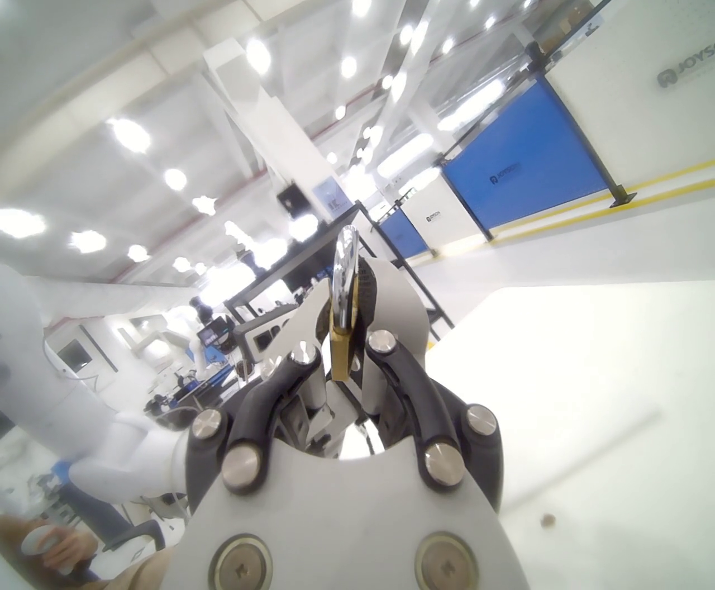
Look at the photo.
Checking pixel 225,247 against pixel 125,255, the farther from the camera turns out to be pixel 225,247.
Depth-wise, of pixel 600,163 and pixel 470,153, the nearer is pixel 600,163.
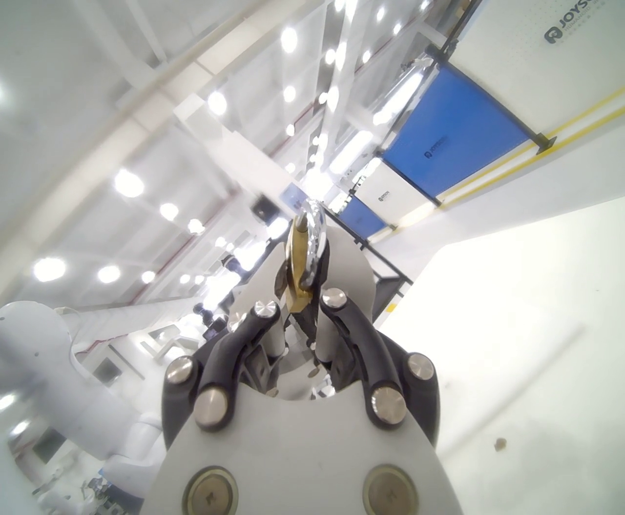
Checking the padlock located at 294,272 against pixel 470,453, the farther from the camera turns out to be pixel 470,453.
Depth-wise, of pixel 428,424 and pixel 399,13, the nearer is pixel 428,424.
